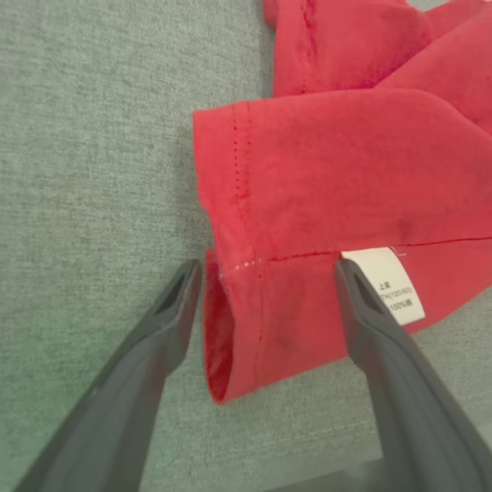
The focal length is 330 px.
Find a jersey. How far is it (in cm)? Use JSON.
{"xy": [373, 165], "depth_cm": 12.7}
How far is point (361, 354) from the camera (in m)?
0.08
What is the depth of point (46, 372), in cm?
9.1
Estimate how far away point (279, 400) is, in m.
0.12
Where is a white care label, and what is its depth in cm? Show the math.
Position in the image: (394, 286)
Endpoints: (363, 249), (422, 318)
Size in pixels = √((422 - 363)² + (318 - 249)²) = 91 px
Physical size ≈ 3.6 cm
Distance from the camera = focal length · physical size / size in pixels = 330 · 3.6 / 91 = 13.1 cm
